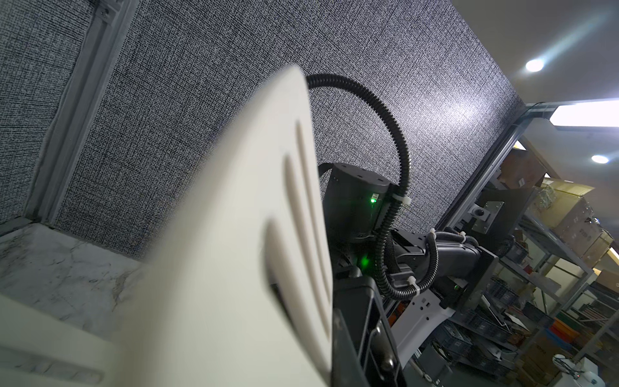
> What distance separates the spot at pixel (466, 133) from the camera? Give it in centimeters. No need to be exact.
69cm
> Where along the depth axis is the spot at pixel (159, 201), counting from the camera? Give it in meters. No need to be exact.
0.56m
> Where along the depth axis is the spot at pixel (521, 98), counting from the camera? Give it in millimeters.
690mm
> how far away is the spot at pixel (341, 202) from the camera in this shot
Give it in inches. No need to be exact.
8in
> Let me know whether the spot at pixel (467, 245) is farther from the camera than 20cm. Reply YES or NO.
YES
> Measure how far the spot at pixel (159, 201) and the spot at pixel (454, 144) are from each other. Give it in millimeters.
870mm
